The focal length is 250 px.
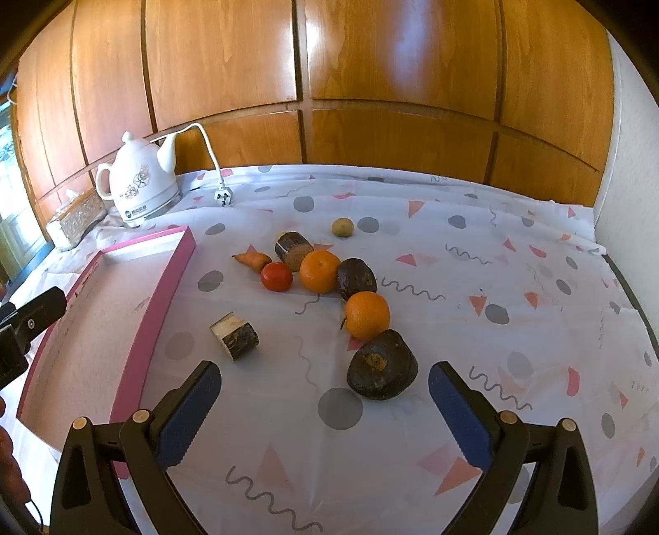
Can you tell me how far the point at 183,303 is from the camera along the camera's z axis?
0.23 metres

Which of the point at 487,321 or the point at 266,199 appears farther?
the point at 266,199

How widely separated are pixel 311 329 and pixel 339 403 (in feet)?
0.23

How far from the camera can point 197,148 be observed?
46.2 cm

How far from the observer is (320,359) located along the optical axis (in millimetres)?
189

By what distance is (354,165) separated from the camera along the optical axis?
1.504 feet

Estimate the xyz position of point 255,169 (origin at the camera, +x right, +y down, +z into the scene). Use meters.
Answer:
(-0.134, -0.232, 0.451)

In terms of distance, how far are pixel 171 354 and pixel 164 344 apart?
0.053 ft

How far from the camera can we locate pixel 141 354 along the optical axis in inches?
6.40

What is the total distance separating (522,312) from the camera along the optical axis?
0.699 ft

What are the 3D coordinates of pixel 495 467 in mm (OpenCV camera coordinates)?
(45, 48, 42)

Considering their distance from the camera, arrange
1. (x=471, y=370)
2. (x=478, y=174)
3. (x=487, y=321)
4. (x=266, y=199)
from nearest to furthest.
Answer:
(x=471, y=370) < (x=487, y=321) < (x=266, y=199) < (x=478, y=174)

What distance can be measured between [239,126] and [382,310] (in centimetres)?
47.2

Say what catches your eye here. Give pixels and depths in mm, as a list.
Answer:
- dark avocado (382, 365): 157 mm
- red tomato (276, 277): 235 mm
- orange (366, 315): 185 mm
- small yellowish round fruit (342, 227): 307 mm
- small carrot (251, 260): 260 mm
- worktop (514, 255): 283 mm

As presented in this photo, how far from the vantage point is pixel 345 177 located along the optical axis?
1.502 feet

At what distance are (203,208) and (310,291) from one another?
246 millimetres

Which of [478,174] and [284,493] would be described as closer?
[284,493]

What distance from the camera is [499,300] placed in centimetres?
22.8
